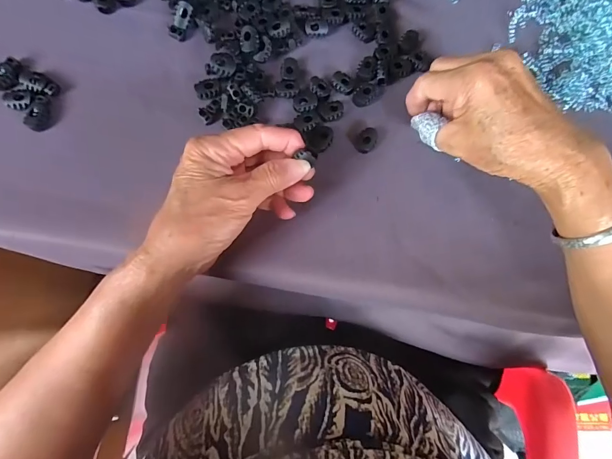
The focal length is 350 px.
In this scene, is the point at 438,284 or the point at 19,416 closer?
the point at 19,416

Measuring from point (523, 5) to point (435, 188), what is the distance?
22.2cm

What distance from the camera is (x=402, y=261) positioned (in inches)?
11.91

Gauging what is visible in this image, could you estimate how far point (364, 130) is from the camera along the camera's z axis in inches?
12.09

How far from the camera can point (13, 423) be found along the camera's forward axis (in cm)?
21.5

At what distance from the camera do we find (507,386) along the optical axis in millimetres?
365

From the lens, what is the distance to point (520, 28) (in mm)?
343

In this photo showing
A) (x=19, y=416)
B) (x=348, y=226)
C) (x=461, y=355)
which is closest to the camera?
(x=19, y=416)

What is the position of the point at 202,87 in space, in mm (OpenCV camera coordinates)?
(-89, -123, 304)

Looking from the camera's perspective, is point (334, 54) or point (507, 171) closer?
point (507, 171)

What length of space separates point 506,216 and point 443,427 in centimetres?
18.7

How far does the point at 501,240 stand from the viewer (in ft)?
0.978

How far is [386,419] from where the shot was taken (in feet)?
0.863

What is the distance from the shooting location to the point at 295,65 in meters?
0.313

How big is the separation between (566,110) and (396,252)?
0.731ft

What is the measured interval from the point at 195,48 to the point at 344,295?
26.1cm

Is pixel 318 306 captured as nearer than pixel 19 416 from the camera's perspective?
No

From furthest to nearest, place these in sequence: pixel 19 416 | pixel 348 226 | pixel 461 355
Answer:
pixel 461 355 > pixel 348 226 > pixel 19 416

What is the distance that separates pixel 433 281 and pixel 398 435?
125 millimetres

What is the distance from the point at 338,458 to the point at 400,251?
16.2 cm

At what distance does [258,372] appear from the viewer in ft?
1.022

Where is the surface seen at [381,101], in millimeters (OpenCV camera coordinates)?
(70, -118, 318)

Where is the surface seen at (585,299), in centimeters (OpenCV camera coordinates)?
(21.2, 5.3, 25.9)
